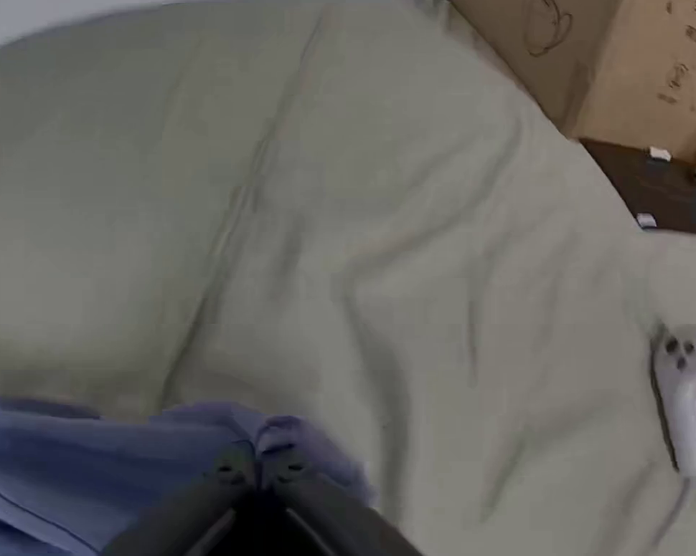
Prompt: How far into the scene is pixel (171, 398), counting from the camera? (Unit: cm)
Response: 25.6 centimeters

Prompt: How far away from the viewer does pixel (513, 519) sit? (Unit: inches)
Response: 9.2 inches

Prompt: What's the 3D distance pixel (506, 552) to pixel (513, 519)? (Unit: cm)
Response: 2.2 centimeters

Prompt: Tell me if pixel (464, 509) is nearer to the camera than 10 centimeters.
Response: no

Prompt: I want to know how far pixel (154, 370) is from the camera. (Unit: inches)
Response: 10.5 inches

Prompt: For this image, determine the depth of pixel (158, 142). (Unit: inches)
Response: 16.4 inches

